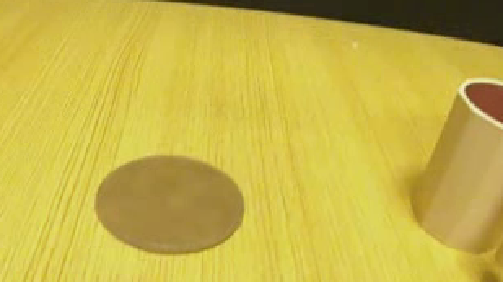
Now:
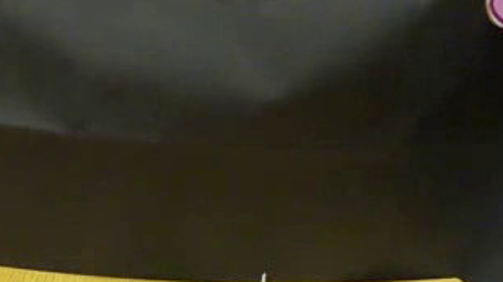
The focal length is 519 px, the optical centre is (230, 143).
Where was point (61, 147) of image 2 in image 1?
out of view
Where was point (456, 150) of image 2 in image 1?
out of view
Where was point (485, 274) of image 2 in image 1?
out of view
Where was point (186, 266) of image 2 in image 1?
[390, 17]
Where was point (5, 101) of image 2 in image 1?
out of view
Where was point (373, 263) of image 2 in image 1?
out of view
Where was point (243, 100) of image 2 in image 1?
out of view
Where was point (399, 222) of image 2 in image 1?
out of view
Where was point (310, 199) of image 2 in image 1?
out of view
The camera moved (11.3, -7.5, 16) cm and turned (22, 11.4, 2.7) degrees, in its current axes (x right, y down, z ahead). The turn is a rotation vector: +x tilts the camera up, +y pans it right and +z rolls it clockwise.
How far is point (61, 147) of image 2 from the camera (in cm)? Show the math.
Match in image 1: out of view, so can't triangulate
Depth by eye ≈ 44.8 cm
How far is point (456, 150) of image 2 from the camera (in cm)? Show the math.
Match in image 1: out of view, so can't triangulate
Depth by eye ≈ 52.3 cm
